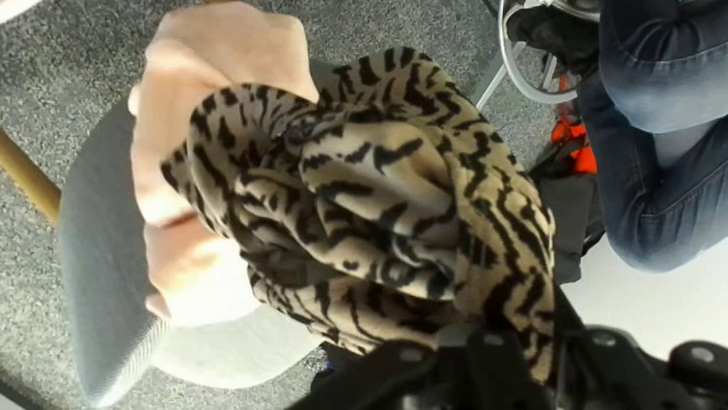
Question: How much further away from here is the surface at (652, 165) than the surface at (719, 113)?
Answer: About 159 mm

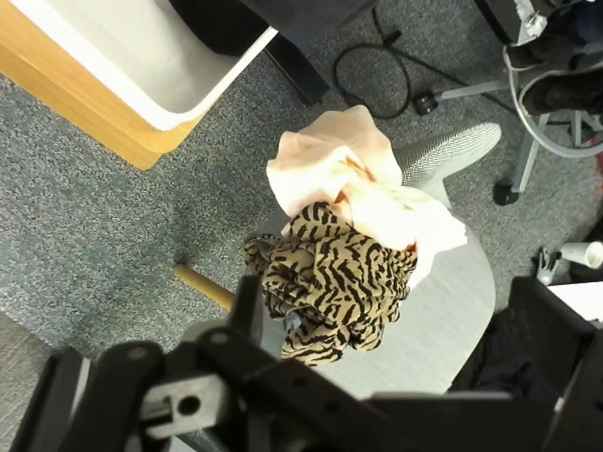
Question: How much further away from here is the surface at (271, 117) than the surface at (282, 390)?
Answer: About 1086 mm

